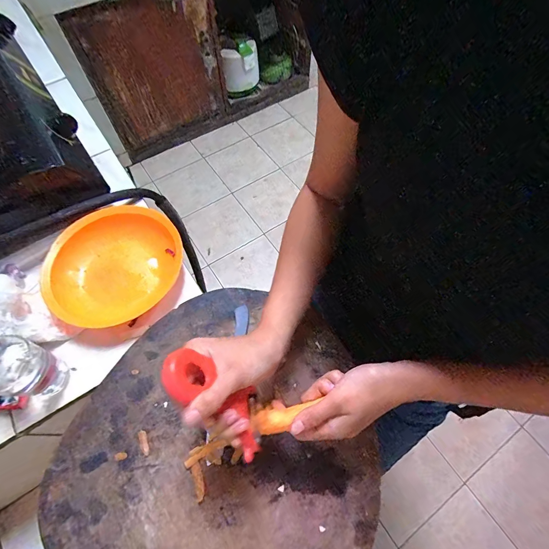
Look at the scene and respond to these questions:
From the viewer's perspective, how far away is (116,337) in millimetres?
472

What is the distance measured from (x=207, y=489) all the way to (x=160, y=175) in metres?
1.557

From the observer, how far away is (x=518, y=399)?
0.271 meters

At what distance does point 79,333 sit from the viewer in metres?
0.471

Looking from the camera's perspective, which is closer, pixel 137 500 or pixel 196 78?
pixel 137 500

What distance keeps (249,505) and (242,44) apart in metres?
1.916

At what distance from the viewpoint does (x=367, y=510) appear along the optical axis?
0.335 meters

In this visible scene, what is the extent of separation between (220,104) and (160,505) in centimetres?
180.2

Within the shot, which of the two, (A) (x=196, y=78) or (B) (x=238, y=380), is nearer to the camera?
(B) (x=238, y=380)

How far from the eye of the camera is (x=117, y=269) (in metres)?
0.530

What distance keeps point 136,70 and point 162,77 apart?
121mm

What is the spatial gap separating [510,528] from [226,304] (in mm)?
1207

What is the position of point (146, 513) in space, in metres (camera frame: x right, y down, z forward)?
(-0.136, 0.253, 0.339)

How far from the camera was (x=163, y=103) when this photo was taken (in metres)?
1.582

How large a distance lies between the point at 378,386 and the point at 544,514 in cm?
121.9

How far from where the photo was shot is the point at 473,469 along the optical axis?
1037mm

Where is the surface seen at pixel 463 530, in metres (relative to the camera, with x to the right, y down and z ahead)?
(0.581, 0.784, 0.983)

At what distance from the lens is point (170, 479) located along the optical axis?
1.153 feet

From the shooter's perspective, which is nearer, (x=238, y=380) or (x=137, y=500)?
(x=238, y=380)

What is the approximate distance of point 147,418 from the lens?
15.00 inches

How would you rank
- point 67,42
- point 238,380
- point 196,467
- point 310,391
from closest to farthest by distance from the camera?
point 238,380, point 310,391, point 196,467, point 67,42

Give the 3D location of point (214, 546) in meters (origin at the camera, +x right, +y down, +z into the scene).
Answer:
(-0.062, 0.279, 0.328)

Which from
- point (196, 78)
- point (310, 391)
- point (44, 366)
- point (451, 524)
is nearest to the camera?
point (310, 391)
